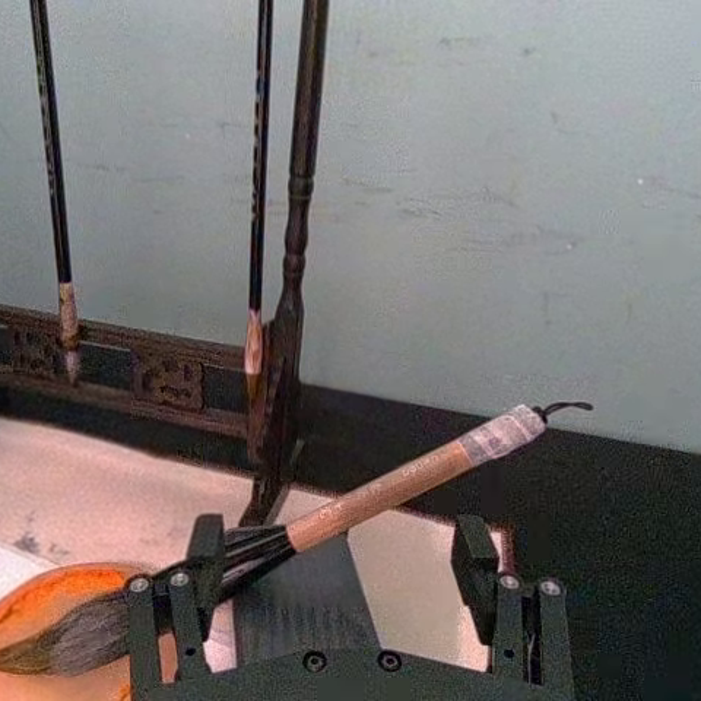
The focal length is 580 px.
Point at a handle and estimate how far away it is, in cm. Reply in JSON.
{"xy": [513, 430], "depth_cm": 23.2}
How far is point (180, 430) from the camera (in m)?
0.443
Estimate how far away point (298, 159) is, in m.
0.286
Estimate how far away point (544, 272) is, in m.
0.448
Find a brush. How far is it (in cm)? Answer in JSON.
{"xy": [85, 641], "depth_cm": 24.3}
